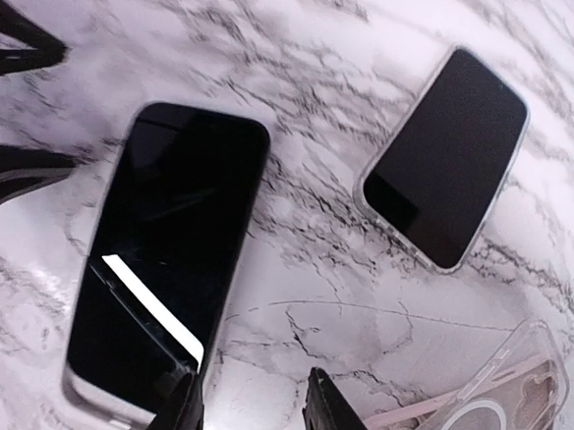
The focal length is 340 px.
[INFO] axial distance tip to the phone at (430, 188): 0.09 metres.
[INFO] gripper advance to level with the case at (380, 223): 0.08 metres.
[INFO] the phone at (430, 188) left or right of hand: Right.
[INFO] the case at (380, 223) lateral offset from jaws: 0.06 metres right.
